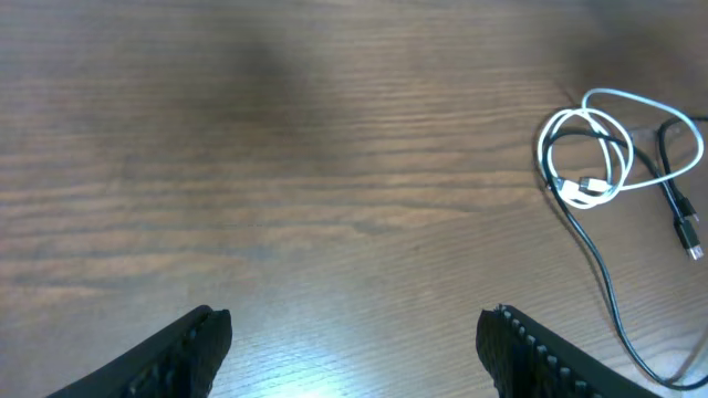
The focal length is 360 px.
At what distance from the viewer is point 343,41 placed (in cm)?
29.3

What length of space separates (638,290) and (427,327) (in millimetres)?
229

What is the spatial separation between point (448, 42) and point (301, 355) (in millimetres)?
287

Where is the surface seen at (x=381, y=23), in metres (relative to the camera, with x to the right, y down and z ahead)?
(0.021, -0.150, 0.305)

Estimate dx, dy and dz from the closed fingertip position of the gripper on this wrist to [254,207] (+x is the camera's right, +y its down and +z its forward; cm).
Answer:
(-7.1, -2.8, 15.9)

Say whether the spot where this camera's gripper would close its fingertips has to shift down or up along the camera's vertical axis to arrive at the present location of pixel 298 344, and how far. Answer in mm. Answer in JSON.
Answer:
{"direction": "down", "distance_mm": 67}

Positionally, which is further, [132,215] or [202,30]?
[202,30]

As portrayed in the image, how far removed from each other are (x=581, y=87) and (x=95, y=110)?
1.388 ft

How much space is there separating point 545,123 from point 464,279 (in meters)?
0.17

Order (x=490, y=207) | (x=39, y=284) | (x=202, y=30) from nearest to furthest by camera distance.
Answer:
(x=39, y=284)
(x=202, y=30)
(x=490, y=207)

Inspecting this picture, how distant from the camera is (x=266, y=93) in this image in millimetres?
268

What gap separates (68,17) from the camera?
23.8cm

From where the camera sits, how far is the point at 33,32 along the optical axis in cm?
23.1

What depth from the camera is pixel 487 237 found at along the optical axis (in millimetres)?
305

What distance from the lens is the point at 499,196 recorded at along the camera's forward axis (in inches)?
12.36

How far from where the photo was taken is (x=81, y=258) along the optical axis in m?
0.22

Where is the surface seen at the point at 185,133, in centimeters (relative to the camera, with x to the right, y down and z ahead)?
(-11.9, -4.6, 24.8)

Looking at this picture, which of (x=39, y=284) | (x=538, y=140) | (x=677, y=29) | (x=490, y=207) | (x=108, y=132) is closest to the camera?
(x=39, y=284)

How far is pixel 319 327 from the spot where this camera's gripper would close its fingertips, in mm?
171

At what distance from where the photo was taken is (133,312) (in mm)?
224

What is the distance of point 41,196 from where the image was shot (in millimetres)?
219

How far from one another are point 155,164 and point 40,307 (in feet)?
0.35

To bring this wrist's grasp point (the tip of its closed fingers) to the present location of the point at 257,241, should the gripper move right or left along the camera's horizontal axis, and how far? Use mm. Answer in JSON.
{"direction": "left", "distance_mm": 69}

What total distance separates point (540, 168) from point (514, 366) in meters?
0.29

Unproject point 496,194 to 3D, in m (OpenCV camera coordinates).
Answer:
(0.122, -0.005, 0.313)

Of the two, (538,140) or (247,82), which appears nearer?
(247,82)
